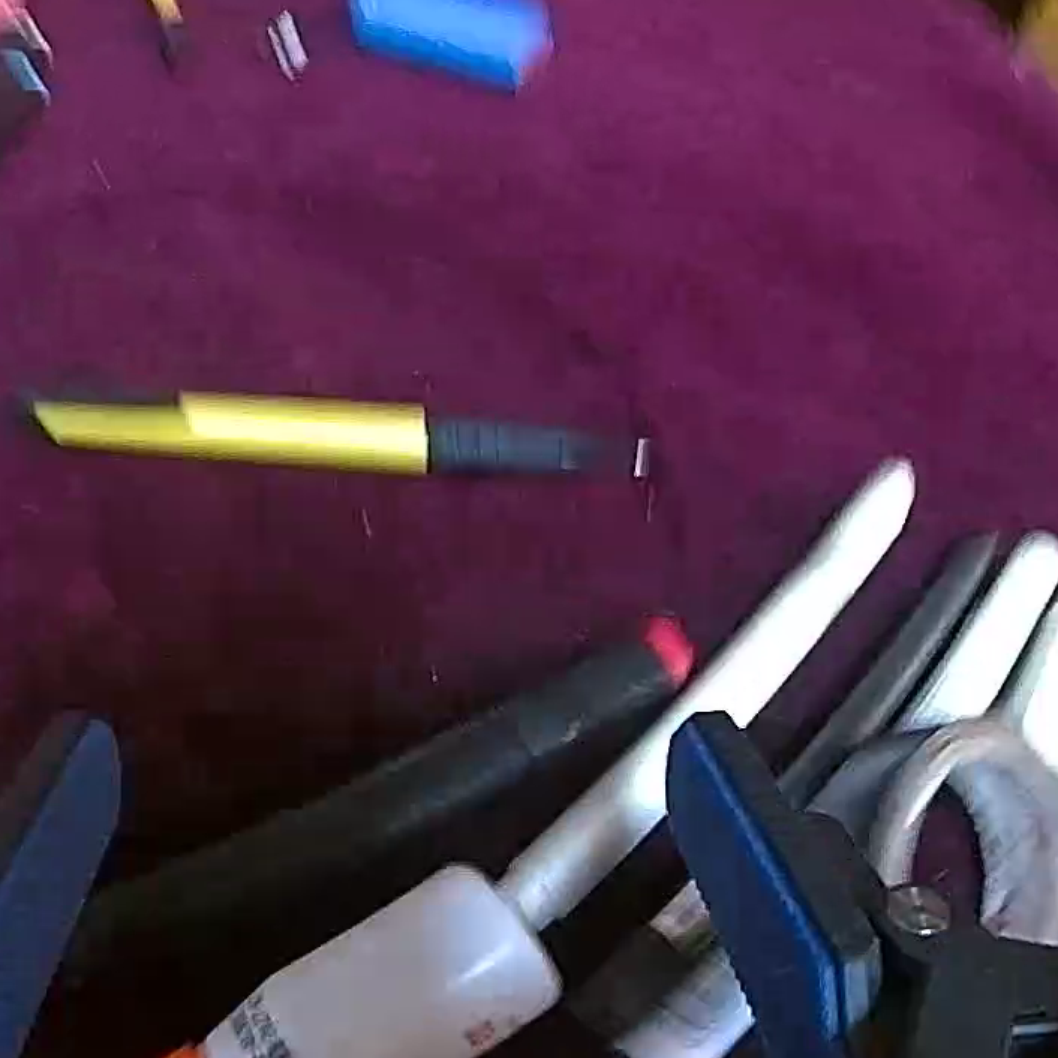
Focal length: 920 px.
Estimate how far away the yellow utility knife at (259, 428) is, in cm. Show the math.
Real size: about 12.8 cm
Opposite edges: (25, 411), (602, 455)
Size in the image = sqrt((602 - 25)^2 + (455 - 411)^2) = 579 px
Distance = focal length * real size / size in the image = 920 * 12.8 / 579 = 20.3 cm
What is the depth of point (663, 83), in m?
0.302
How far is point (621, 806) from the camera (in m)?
0.138
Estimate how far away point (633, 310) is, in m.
0.226
